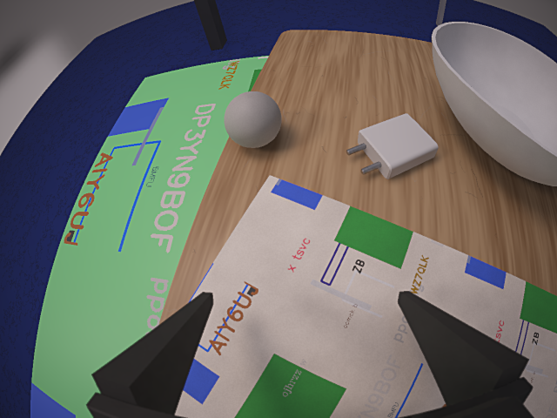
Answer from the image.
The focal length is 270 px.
The plug seen at (x=394, y=145) lies at roughly 17 centimeters from the camera.
Comparing the ball seen at (x=252, y=119) and the spot at pixel (x=245, y=309), the more distant object is the ball seen at (x=252, y=119).
Along the depth axis, the spot at pixel (x=3, y=246) lies beyond the spot at pixel (x=145, y=320) by 130 centimeters.
Seen from the camera, of the bowl seen at (x=507, y=89) and the spot at pixel (x=15, y=252) the further one is the spot at pixel (x=15, y=252).
Along the camera's viewing axis, the spot at pixel (x=145, y=212) is 19 centimeters out.
The spot at pixel (x=190, y=230) lies at roughly 18 centimeters from the camera.
Measured from the camera, the spot at pixel (x=355, y=97) is 22 centimeters away.
